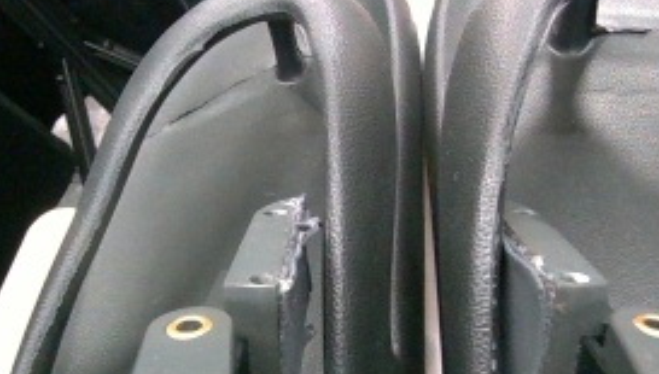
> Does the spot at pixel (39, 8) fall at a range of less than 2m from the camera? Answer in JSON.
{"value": true}
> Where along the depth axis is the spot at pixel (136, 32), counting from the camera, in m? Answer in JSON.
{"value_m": 1.25}
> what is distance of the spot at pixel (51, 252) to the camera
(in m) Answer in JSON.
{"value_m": 0.44}
